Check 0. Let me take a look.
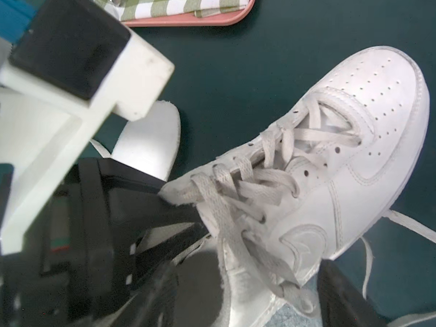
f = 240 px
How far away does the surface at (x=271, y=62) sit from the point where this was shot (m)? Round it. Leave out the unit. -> 0.26
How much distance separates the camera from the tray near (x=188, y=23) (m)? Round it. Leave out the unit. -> 0.29
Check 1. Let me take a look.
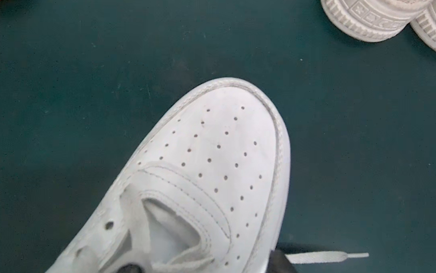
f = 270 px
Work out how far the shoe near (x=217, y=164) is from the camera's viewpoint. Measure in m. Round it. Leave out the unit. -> 0.15
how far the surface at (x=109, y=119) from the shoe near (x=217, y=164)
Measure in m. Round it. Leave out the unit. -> 0.09
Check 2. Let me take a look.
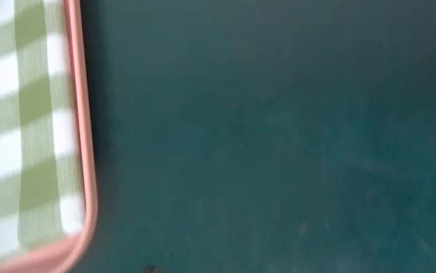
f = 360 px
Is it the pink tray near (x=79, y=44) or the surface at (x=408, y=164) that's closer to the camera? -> surface at (x=408, y=164)
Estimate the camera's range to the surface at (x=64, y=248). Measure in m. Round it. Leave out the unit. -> 0.25
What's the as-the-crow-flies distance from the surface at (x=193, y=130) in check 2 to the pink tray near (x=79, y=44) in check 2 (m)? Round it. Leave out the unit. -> 0.09
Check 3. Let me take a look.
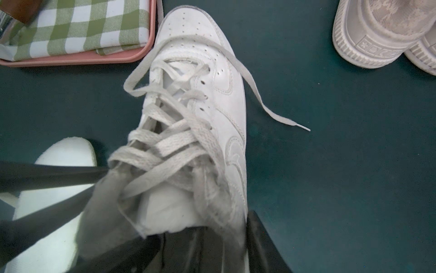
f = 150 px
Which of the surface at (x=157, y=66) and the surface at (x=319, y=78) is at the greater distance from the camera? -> surface at (x=319, y=78)
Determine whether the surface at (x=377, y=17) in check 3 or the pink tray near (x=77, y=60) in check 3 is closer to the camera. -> surface at (x=377, y=17) in check 3
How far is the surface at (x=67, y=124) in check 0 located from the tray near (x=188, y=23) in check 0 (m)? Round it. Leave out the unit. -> 0.23
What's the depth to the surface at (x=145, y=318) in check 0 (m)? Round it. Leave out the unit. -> 0.07
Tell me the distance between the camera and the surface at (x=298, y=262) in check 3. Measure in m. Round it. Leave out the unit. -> 0.17
